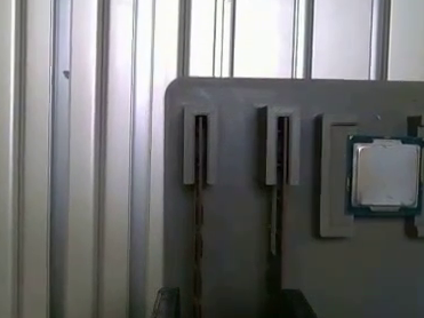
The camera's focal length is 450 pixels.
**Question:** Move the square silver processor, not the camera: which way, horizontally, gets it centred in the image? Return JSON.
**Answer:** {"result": "left"}

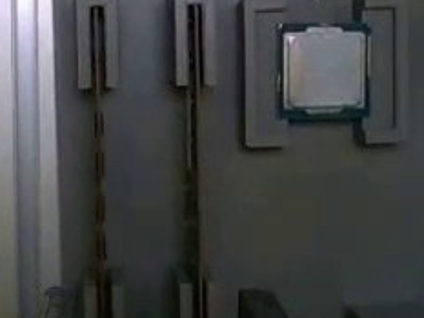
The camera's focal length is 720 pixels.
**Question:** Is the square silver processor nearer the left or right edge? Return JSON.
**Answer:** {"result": "right"}

